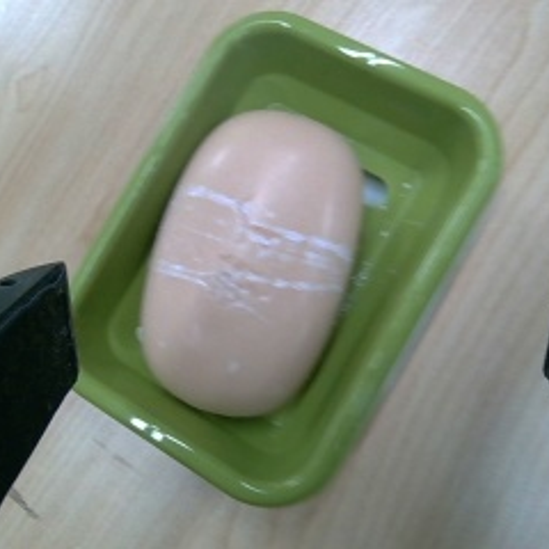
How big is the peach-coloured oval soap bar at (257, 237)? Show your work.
True size ≈ 9.2 cm
Opposite edges: (206, 410), (295, 114)
Size in the image = √((295 - 206)² + (410 - 114)²) = 309 px
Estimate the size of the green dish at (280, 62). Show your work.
True size ≈ 13.0 cm
Opposite edges: (163, 450), (390, 60)
Size in the image = √((390 - 163)² + (450 - 60)²) = 451 px
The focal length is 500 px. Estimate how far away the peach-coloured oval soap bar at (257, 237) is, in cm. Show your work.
Depth = focal length × true size / size in the image = 500 × 9.2 / 309 = 14.9 cm
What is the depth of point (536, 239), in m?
0.164
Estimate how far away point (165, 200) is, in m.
0.160
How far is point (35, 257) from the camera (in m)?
0.191
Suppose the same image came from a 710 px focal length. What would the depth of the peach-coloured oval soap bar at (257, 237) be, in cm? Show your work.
Depth = focal length × true size / size in the image = 710 × 9.2 / 309 = 21.1 cm
